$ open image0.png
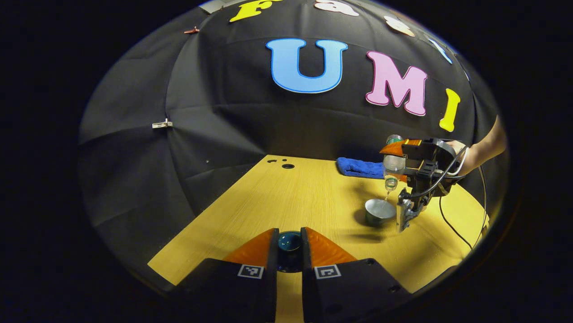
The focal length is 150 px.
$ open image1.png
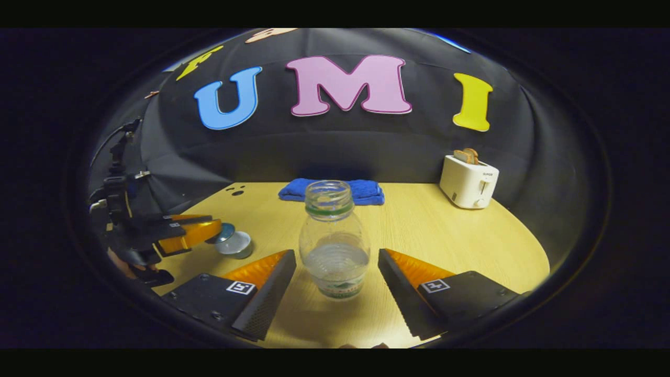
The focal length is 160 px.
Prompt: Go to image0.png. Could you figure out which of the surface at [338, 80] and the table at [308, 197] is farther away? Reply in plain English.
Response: The surface at [338, 80] is the farther one.

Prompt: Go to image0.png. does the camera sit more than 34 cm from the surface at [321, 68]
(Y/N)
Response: Y

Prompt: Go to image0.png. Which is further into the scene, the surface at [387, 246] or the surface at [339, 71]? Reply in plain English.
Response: The more distant is the surface at [339, 71].

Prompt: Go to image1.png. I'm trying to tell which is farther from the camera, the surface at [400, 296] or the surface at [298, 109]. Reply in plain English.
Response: My answer is the surface at [298, 109].

